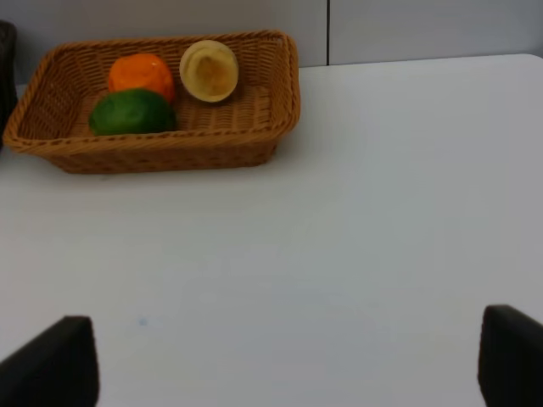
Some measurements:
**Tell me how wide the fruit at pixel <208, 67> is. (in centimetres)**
6.3

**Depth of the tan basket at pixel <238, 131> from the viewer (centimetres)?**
48.1

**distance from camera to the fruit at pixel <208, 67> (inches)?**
22.1

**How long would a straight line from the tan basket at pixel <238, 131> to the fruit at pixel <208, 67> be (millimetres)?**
120

